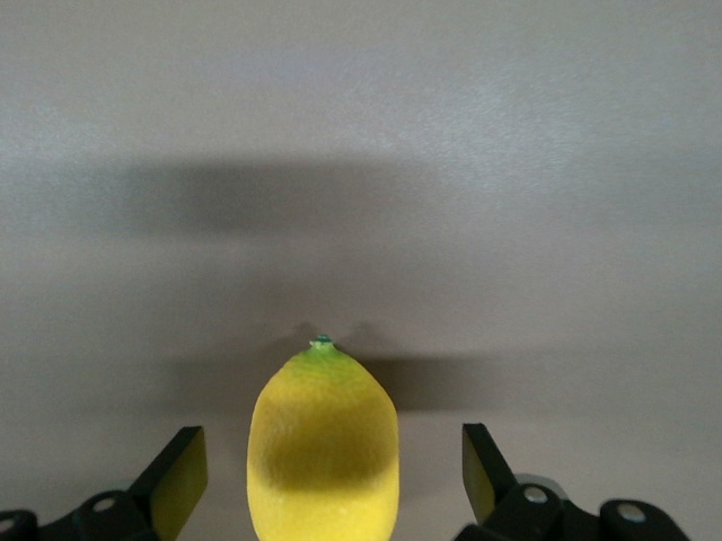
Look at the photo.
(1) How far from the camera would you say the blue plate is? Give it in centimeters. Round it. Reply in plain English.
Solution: I can't find the blue plate in this picture.
